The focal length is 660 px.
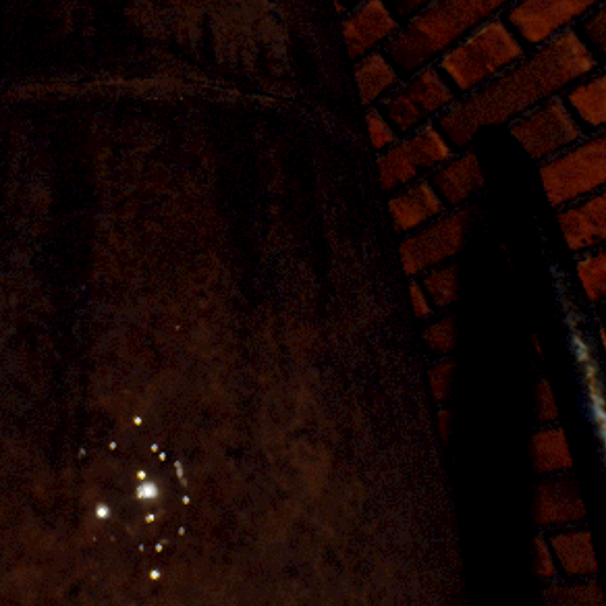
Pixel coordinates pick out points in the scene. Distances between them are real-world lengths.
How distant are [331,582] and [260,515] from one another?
0.34ft

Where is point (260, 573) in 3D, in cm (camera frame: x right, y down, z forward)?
(-5, 27, 74)

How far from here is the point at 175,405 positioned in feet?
2.44

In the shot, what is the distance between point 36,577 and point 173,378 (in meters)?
0.23

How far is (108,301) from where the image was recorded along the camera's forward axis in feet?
2.51

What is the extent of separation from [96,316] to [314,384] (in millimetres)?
272

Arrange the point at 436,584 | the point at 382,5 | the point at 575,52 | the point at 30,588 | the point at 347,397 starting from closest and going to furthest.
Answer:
the point at 30,588
the point at 347,397
the point at 436,584
the point at 575,52
the point at 382,5

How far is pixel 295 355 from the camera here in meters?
0.83

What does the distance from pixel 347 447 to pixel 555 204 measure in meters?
0.75

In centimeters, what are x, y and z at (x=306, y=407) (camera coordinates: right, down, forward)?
(0, 12, 82)

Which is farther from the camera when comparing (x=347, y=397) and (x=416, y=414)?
(x=416, y=414)

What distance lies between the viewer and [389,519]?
0.86 m

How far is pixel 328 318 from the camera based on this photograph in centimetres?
87

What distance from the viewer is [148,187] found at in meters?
0.82

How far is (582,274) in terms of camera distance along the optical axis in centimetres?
135

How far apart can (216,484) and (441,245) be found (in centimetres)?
91

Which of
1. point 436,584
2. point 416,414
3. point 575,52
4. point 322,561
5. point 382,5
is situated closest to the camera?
point 322,561

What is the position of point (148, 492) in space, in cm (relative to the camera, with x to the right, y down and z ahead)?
(-16, 19, 71)

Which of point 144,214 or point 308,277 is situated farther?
point 308,277

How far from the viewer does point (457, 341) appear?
5.09ft

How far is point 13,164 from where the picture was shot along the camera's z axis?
81cm

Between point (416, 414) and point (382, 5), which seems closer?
point (416, 414)

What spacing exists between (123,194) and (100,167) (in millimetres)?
51
